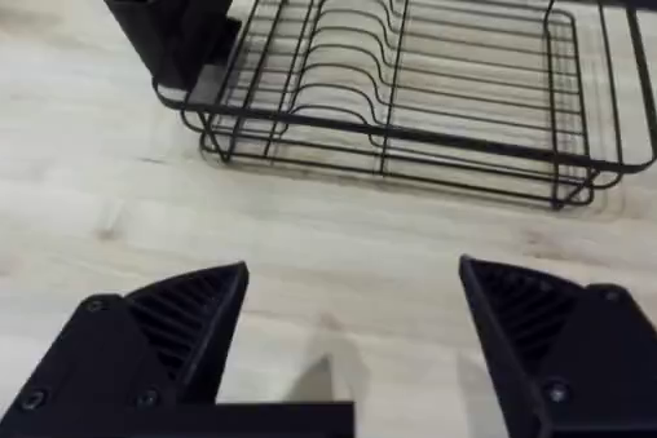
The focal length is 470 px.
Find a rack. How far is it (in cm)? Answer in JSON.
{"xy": [423, 92], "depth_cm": 50.8}
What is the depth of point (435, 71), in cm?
52.3
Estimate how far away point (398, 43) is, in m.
0.540
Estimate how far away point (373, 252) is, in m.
0.417
